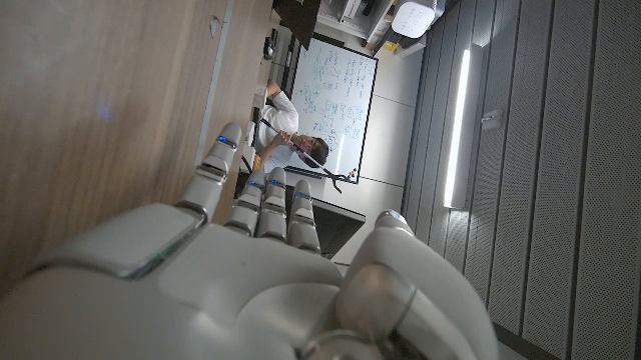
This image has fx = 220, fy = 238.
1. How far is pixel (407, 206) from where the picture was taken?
It's about 2380 millimetres away.
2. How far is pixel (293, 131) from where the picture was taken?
It's about 1642 millimetres away.
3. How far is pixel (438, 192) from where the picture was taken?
It's about 1991 millimetres away.
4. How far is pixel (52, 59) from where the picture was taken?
It's about 76 millimetres away.
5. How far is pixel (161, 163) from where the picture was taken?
It's about 160 millimetres away.
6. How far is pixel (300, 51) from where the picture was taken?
It's about 2036 millimetres away.
